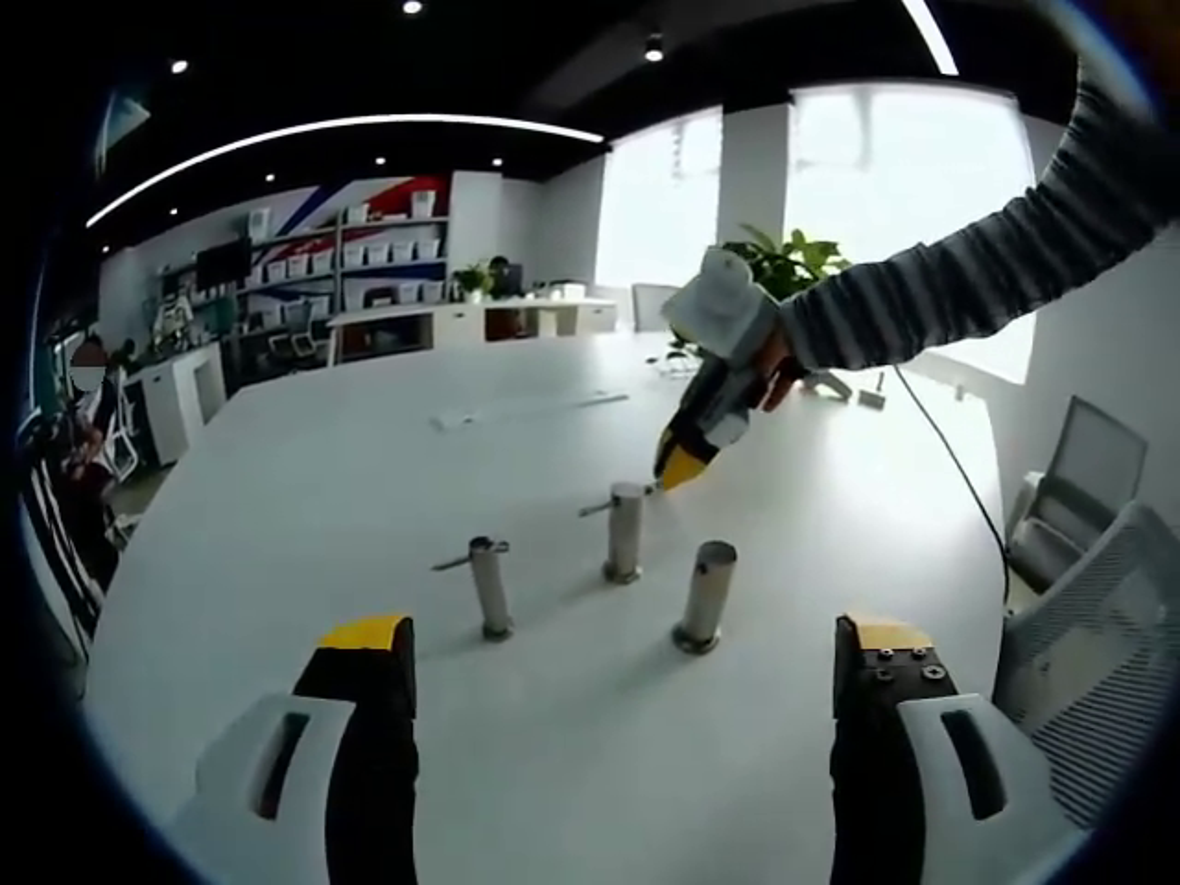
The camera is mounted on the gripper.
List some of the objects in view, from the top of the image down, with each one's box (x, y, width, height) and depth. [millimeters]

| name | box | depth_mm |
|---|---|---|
| white storage bin | [411, 190, 24, 29] | 3917 |
| green potted plant | [667, 225, 183, 133] | 741 |
| white storage bin | [417, 238, 24, 22] | 4185 |
| white storage bin | [365, 242, 24, 24] | 3771 |
| white storage bin | [343, 245, 22, 24] | 3594 |
| white storage bin | [420, 280, 24, 24] | 4415 |
| white storage bin | [396, 280, 24, 24] | 4230 |
| gray mesh chair | [632, 284, 46, 48] | 1689 |
| white cabinet | [431, 304, 54, 43] | 2619 |
| white cabinet | [577, 304, 39, 32] | 3304 |
| metal cylinder post | [603, 481, 42, 103] | 239 |
| metal cylinder post | [468, 537, 45, 105] | 168 |
| metal cylinder post | [673, 540, 65, 115] | 190 |

